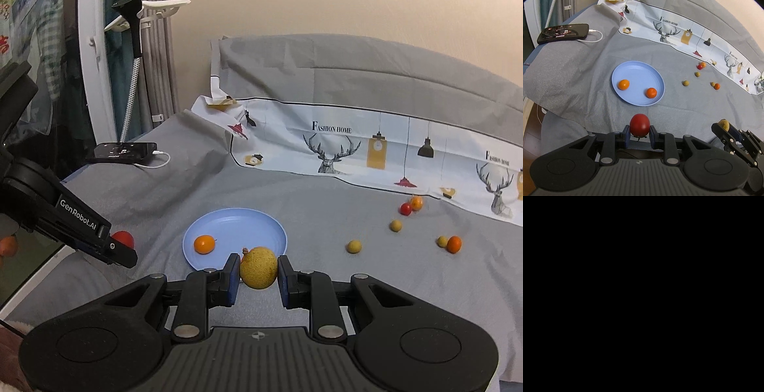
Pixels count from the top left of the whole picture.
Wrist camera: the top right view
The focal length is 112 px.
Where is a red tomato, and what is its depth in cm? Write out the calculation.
Position in the image: (639, 126)
Edge pixels: (631, 118), (647, 134)
Size in the image = √((647 − 631)² + (134 − 118)²) = 23 px
Real size ≈ 2.9 cm
Distance = focal length × real size ÷ size in the image = 112 × 2.9 ÷ 23 = 14.1 cm
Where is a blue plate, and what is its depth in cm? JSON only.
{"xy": [628, 68], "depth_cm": 41.5}
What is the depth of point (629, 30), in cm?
56.0
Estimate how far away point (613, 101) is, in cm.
34.4
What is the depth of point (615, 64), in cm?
41.4
